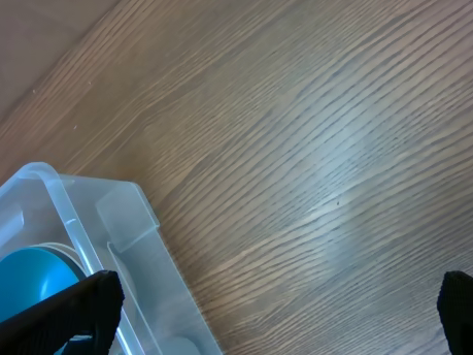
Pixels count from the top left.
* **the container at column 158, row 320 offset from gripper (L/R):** left by 149 mm
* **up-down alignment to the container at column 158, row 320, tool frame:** down by 277 mm
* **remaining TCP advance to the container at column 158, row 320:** 229 mm
